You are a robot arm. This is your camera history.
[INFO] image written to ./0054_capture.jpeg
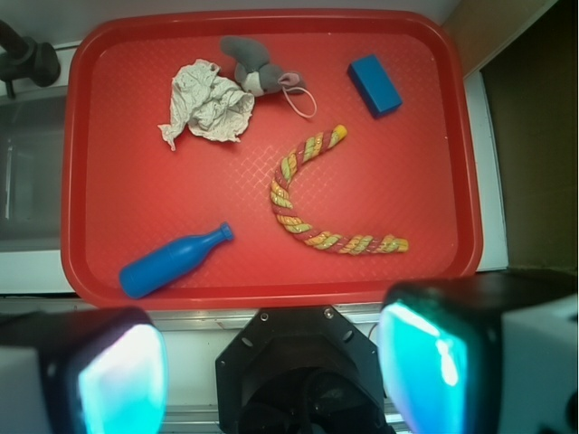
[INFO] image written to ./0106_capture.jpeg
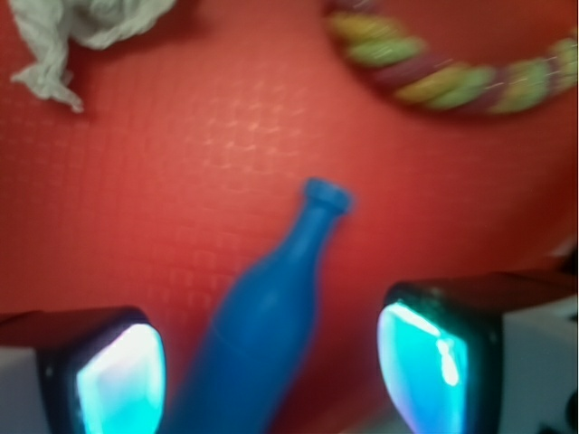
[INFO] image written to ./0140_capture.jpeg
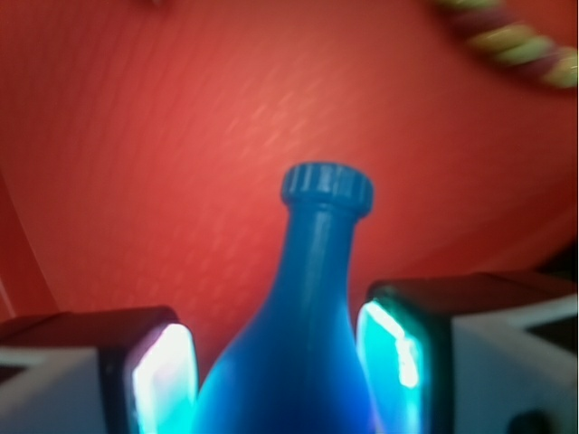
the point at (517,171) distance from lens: 5 inches
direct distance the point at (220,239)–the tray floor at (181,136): 2 inches
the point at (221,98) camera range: 5 inches
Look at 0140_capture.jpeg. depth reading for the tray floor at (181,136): 5 inches
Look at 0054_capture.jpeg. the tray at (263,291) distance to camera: 11 inches
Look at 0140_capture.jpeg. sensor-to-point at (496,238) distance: 5 inches
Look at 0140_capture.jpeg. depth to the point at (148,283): 5 inches
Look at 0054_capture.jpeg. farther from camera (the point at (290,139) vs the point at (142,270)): the point at (290,139)
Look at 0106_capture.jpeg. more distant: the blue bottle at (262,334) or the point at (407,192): the point at (407,192)
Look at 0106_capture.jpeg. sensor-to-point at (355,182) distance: 5 inches
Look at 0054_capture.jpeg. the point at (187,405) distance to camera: 11 inches
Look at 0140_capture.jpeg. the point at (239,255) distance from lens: 5 inches
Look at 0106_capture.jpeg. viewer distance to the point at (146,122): 5 inches
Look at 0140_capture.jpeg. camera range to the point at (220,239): 5 inches
